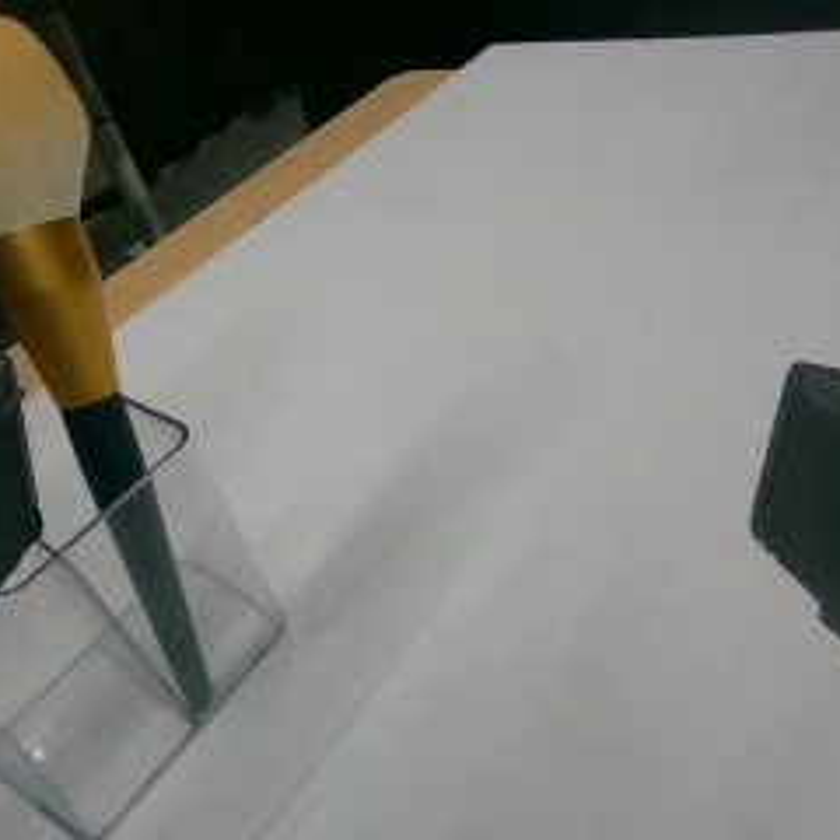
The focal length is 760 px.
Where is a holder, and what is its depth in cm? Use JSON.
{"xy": [64, 708], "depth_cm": 18.5}
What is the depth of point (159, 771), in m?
0.22
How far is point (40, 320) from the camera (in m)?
0.18
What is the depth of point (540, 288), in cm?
34.8
